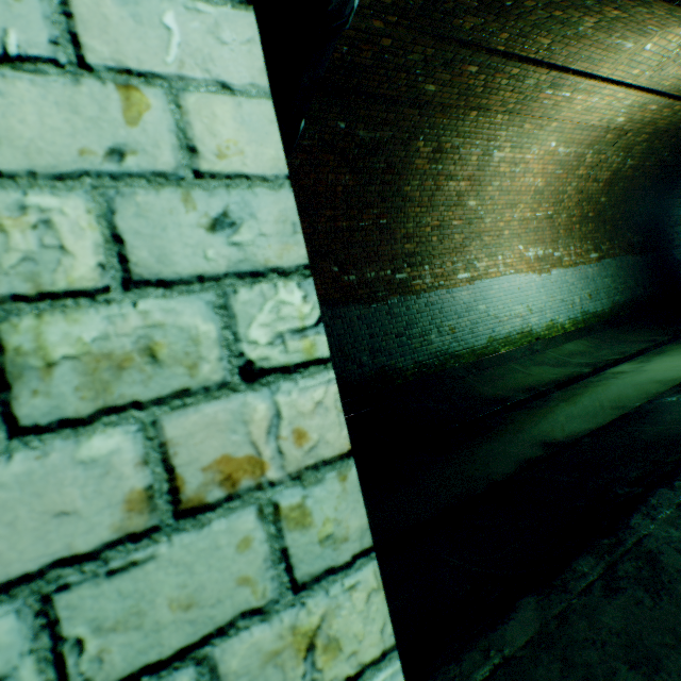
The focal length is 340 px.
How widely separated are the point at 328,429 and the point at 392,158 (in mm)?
6278

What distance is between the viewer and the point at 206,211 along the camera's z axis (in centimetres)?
30

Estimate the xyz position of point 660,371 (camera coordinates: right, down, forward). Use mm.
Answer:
(5128, 503, 5461)

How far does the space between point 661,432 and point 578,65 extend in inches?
214

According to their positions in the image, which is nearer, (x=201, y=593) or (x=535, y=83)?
(x=201, y=593)

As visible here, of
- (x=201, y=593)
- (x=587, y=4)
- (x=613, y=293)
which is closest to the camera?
(x=201, y=593)

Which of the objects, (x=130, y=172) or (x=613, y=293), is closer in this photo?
(x=130, y=172)

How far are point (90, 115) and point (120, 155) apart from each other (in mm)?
37

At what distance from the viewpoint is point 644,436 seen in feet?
9.57

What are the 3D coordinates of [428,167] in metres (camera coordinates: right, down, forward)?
(1.59, -3.12, 6.15)

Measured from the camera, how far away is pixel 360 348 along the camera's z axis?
6.03m

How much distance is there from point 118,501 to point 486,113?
720 cm

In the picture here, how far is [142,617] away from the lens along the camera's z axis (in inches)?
9.7

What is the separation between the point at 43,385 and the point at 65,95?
23cm

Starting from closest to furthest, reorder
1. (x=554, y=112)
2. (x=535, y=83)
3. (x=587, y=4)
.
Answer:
(x=587, y=4) < (x=535, y=83) < (x=554, y=112)

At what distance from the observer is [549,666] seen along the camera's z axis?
946mm

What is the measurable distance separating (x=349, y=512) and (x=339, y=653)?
0.38 ft

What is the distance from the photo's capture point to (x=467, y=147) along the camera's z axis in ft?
20.4

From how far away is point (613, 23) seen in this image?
13.2ft

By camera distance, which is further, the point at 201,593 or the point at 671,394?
the point at 671,394

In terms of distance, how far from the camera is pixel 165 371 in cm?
27

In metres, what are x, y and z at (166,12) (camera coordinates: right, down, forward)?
(-0.16, -0.30, 0.31)

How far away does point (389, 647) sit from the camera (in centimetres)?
32
